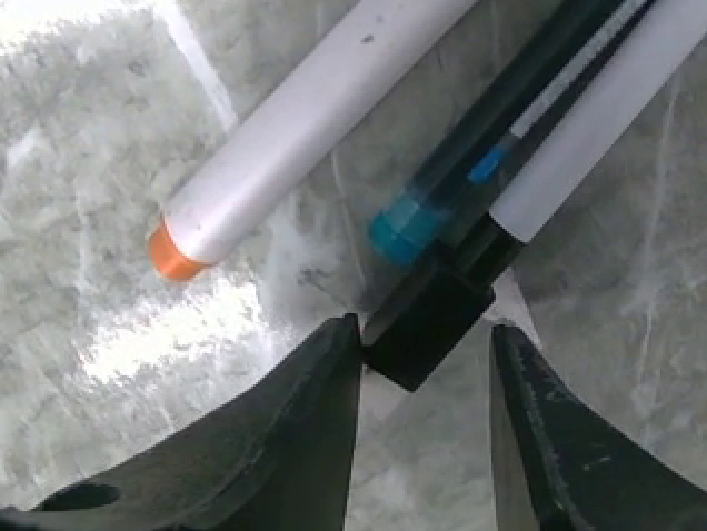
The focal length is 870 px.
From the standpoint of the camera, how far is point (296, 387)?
0.11 metres

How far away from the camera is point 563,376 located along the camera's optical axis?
0.17 meters

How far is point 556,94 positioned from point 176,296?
7.6cm

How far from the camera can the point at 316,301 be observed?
16.1 centimetres

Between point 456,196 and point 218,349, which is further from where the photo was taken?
point 218,349

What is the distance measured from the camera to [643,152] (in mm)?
147

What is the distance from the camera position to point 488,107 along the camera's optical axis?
5.32 inches

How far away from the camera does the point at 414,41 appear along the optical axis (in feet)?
0.44

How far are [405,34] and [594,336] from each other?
0.226 ft

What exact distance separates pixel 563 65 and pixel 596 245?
0.126 feet

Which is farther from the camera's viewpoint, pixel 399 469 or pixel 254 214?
pixel 399 469

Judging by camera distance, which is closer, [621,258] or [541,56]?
[541,56]

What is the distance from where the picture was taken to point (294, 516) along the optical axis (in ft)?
0.30

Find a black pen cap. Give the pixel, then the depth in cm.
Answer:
(423,318), 14.3 cm

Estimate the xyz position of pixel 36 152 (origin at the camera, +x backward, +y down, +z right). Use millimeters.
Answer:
(-151, -19, -52)

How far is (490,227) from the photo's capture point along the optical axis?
0.14 m

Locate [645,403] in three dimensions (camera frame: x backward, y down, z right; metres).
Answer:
(-0.168, 0.027, 0.058)

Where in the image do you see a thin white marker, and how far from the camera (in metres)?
(641, 78), 0.130 metres
